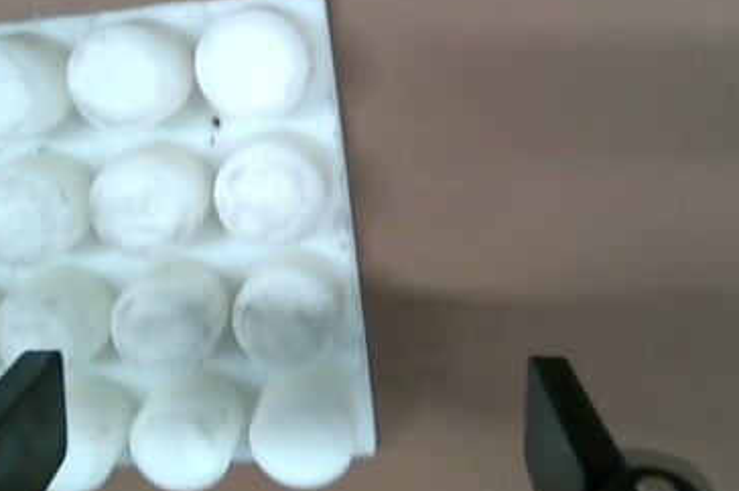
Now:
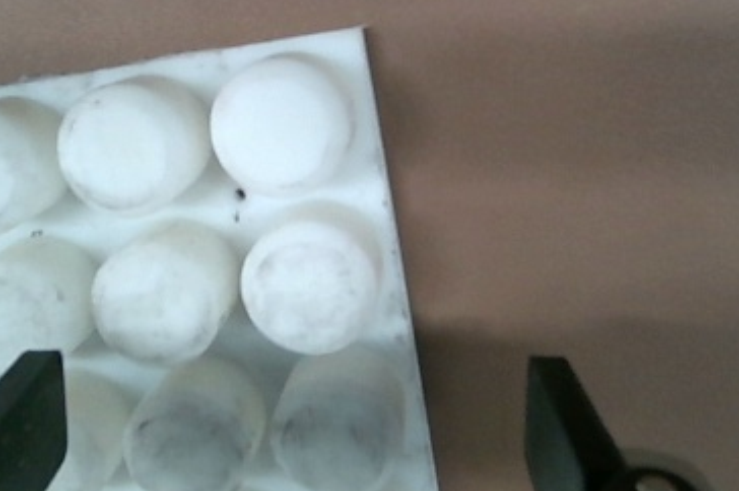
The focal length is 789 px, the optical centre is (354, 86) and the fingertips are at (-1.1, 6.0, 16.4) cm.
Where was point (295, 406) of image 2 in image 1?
[254, 293]
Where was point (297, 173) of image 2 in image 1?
[264, 101]
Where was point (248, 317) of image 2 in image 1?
[219, 219]
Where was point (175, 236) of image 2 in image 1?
[161, 152]
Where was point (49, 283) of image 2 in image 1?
[55, 186]
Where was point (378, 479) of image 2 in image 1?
[319, 355]
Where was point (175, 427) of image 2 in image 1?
[155, 307]
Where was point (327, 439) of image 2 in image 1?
[279, 320]
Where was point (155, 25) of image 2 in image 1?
out of view
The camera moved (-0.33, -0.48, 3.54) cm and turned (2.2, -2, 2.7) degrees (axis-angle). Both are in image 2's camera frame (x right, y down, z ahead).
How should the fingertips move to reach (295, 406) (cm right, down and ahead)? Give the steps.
Same point in image 1: (254, 293)
Lens distortion: small
Corrected for the turn = (254, 293) rotated by (-2.2, 2, -2.7) degrees = (292, 329)
Parallax in y = 329 - 406 = -77 px
Pixels from centre = 329 - 86 = 243 px
Depth = (focal length · move down - pixels from centre · move ahead) / parallax = (789 · (-0.48) - 243 · 3.54) / (-77) = (-378.72 - 860.22) / (-77) = -1238.94 / (-77) = 16.1 cm
Right of the camera = (x - centre x) · depth / focal length = (295 - 354) · 16.1 / 789 = -1.2 cm
Down from the camera = (y - centre y) · depth / focal length = (406 - 86) · 16.1 / 789 = 6.5 cm
Offset = (right, down, depth) - fingertips = (-1.2, 6.5, 16.1) - (-1.1, 6.0, 16.4) = (-0.1, 0.5, -0.3) cm
Would the fingertips close on that exact spot? yes
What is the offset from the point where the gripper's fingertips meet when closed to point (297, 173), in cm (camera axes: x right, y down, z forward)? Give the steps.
Same point in image 1: (264, 101)
Lens distortion: small
Corrected for the turn = (264, 101) rotated by (-2.2, 2, -2.7) degrees = (293, 135)
Parallax in y = 135 - 173 = -38 px
Pixels from centre = 135 - 86 = 49 px
Depth = (focal length · move down - pixels from centre · move ahead) / parallax = (789 · (-0.48) - 49 · 3.54) / (-38) = (-378.72 - 173.46) / (-38) = -552.18 / (-38) = 14.5 cm
Right of the camera = (x - centre x) · depth / focal length = (297 - 354) · 14.5 / 789 = -1.0 cm
Down from the camera = (y - centre y) · depth / focal length = (173 - 86) · 14.5 / 789 = 1.6 cm
Offset = (right, down, depth) - fingertips = (-1.0, 1.6, 14.5) - (-1.1, 6.0, 16.4) = (0.1, -4.4, -1.9) cm
Would the fingertips close on that exact spot? no
